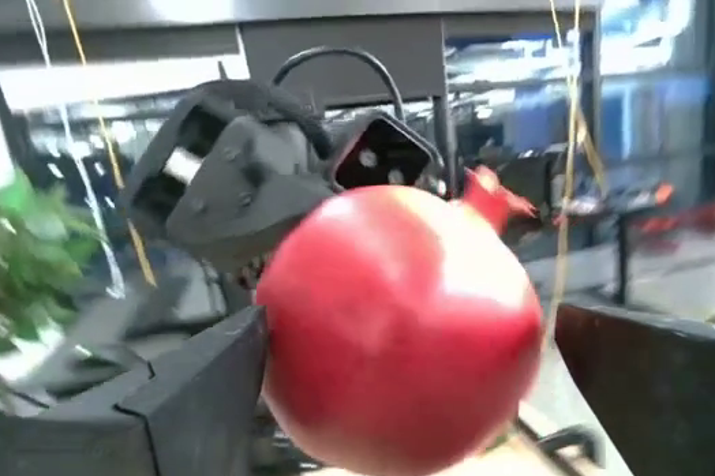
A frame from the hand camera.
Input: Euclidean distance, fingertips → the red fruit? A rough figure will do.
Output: About 16 mm
